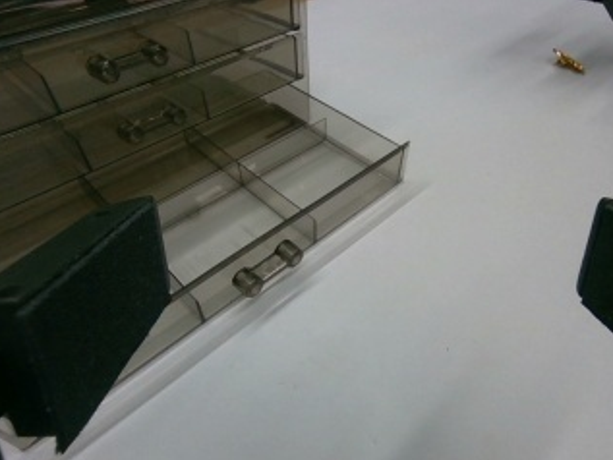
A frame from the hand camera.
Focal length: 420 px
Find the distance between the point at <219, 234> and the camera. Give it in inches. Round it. 10in
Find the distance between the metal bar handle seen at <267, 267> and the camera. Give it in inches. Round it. 8in
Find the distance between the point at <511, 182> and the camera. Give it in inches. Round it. 10in
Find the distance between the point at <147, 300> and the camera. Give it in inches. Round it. 3in
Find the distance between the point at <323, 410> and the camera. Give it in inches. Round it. 7in
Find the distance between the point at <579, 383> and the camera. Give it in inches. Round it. 7in
